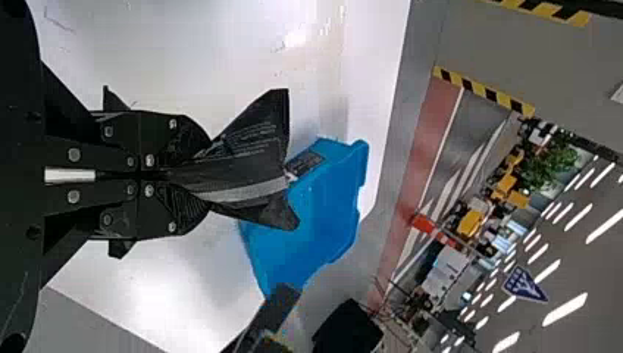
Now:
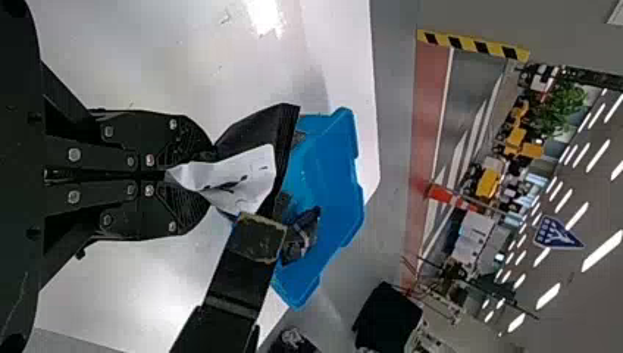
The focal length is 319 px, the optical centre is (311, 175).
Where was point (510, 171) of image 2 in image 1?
[493, 215]
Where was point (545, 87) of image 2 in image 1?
[542, 142]
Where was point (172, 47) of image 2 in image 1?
[229, 65]
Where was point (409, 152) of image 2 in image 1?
[402, 178]
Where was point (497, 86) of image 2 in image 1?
[497, 131]
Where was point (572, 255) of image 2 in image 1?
[536, 307]
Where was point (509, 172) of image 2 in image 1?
[492, 216]
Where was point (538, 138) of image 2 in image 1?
[526, 189]
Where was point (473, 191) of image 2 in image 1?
[455, 228]
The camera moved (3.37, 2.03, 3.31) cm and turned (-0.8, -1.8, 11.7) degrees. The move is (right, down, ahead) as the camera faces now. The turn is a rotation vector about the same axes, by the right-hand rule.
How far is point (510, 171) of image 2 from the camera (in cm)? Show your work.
Same point in image 1: (493, 215)
Lens distortion: small
Corrected for the turn = (493, 215) rotated by (0.8, 1.8, -11.7) degrees = (510, 172)
Shift in y = 172 - 171 = 1 px, too small to triangulate
Depth by eye ~ 776.8 cm
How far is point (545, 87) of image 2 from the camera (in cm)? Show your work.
Same point in image 1: (542, 142)
Lens distortion: small
Corrected for the turn = (542, 142) rotated by (0.8, 1.8, -11.7) degrees = (546, 88)
Shift in x = 546 - 545 = 1 px, too small to triangulate
Depth by eye ~ 782.8 cm
